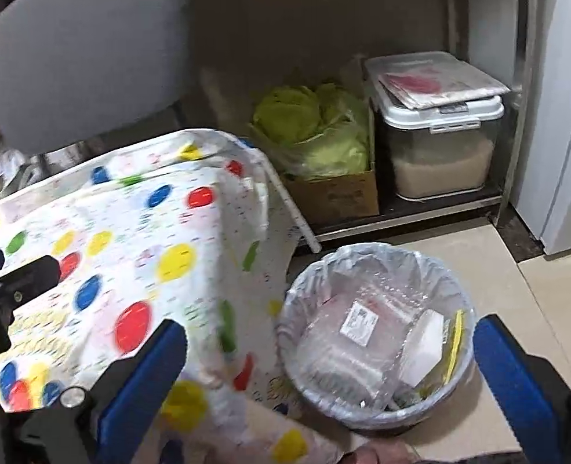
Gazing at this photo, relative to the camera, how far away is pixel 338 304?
0.506m

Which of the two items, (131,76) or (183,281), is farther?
(131,76)

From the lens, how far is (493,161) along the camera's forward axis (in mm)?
738

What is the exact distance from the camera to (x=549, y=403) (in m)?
0.060

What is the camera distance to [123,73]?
41.3 centimetres

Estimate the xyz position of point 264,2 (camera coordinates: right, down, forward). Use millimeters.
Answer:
(-70, -587, 783)

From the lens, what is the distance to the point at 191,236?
0.346m

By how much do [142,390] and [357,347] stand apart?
39.9 centimetres

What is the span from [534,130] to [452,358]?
22.42 inches

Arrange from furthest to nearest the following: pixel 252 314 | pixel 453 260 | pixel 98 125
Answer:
1. pixel 453 260
2. pixel 98 125
3. pixel 252 314

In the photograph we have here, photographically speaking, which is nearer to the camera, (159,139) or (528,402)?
(528,402)

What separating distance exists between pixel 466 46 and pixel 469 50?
1.7 centimetres

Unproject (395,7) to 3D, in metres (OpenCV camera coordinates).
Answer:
(0.278, -0.604, 0.789)

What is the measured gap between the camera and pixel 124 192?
1.559 ft

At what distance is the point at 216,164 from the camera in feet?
1.683

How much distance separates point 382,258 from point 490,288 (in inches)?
14.54

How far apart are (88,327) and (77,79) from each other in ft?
1.123

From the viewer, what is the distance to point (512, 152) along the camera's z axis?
26.15 inches

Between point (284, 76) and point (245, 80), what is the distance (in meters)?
0.109

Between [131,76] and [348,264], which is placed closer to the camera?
[131,76]

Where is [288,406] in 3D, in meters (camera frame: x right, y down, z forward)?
(-0.001, 0.242, 0.457)

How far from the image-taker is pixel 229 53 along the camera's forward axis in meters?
0.877

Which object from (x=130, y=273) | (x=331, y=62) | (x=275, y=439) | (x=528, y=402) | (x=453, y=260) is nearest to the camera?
(x=528, y=402)
